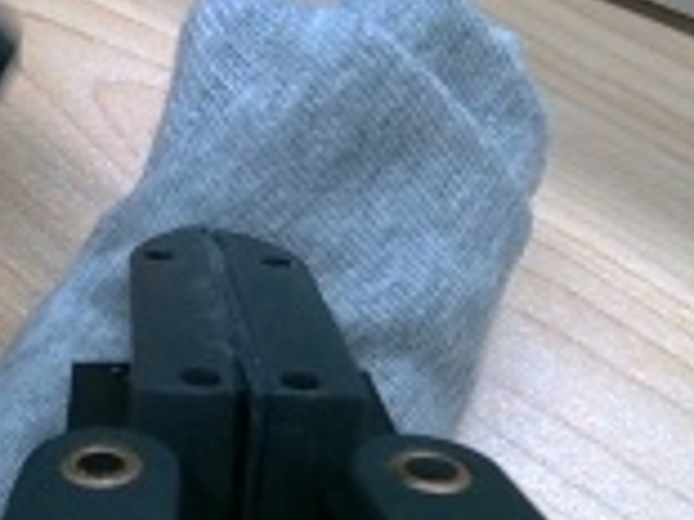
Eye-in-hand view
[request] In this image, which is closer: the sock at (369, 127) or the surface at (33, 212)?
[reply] The sock at (369, 127) is nearer the lens.
